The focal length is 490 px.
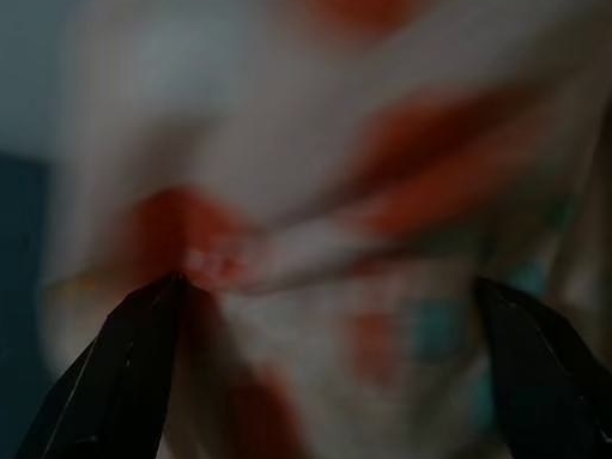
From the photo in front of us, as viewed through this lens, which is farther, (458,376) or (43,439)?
(458,376)

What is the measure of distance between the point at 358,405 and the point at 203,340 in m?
0.035

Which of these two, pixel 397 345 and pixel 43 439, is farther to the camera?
pixel 397 345

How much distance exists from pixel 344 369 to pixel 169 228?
0.048m

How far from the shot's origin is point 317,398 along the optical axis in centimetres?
10.2

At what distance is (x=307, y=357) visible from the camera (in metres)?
0.101

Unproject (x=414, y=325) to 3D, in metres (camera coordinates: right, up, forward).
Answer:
(0.021, -0.018, 0.094)

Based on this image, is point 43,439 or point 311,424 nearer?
point 43,439

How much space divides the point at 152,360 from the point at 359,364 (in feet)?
0.133

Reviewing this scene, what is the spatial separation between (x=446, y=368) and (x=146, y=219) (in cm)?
6.9

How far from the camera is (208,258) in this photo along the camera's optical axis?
10.3cm

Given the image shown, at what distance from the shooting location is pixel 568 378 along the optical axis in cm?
8.2

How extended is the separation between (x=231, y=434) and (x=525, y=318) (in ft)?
0.204

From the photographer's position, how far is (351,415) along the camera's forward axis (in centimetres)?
10.0

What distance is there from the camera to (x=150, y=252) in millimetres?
107

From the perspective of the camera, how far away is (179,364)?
105 mm

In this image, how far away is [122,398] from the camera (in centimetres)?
7.6

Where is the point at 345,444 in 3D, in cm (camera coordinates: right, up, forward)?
(0.8, -4.5, 10.2)

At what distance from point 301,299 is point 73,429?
47mm

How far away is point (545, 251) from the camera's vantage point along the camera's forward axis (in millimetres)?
113

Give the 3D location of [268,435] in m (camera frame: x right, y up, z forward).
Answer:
(-0.008, -0.044, 0.104)
